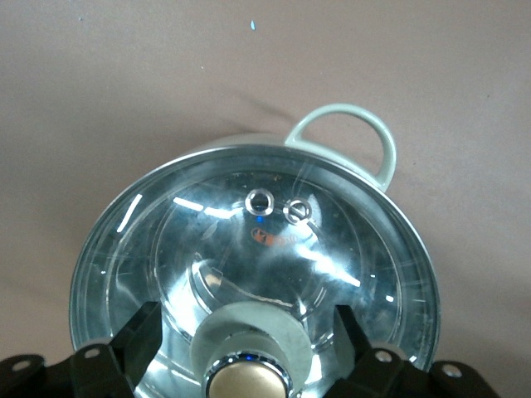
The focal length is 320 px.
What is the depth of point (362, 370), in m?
0.100
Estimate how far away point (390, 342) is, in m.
0.230
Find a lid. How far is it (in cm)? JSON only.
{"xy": [221, 219], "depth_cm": 22.3}
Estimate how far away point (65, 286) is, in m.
0.352
